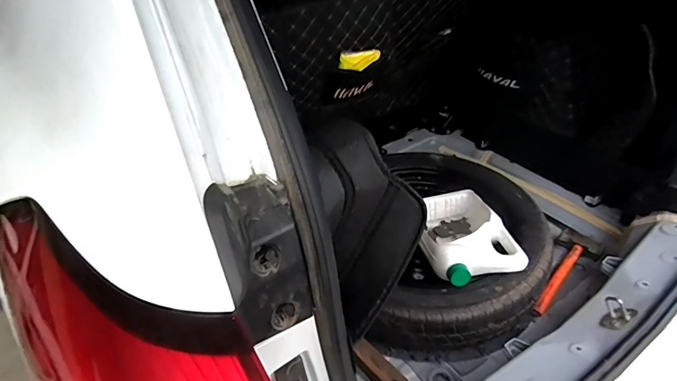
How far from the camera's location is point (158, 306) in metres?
0.279

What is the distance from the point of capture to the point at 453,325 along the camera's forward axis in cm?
88.9

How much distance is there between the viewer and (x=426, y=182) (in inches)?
51.82

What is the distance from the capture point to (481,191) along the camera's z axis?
115.3 centimetres

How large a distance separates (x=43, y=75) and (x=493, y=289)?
2.902ft

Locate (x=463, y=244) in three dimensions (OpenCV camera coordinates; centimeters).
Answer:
(29.2, 12.5, 97.2)

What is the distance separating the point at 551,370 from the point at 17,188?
2.681 feet

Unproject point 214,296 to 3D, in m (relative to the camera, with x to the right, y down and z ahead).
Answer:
(-0.083, 0.071, 0.277)

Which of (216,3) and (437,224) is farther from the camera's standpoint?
(437,224)

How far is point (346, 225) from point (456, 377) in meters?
0.514

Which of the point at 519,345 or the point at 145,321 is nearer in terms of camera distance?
the point at 145,321

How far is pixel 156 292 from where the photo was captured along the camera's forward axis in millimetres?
286

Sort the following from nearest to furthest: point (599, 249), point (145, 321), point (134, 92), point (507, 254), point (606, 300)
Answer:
point (145, 321)
point (134, 92)
point (606, 300)
point (507, 254)
point (599, 249)

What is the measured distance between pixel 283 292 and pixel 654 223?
1.062 m

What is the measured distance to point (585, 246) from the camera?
1.159 meters

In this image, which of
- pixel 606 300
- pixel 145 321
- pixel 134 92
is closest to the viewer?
pixel 145 321

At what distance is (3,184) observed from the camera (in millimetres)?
451

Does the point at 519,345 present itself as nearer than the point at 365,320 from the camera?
No

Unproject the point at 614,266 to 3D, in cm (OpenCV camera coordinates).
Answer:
(63.7, 17.5, 95.8)

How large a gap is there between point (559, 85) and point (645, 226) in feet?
1.562

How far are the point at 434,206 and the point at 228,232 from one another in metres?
0.951

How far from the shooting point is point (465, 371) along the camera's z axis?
93.2cm

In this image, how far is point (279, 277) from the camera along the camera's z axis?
38.1 centimetres
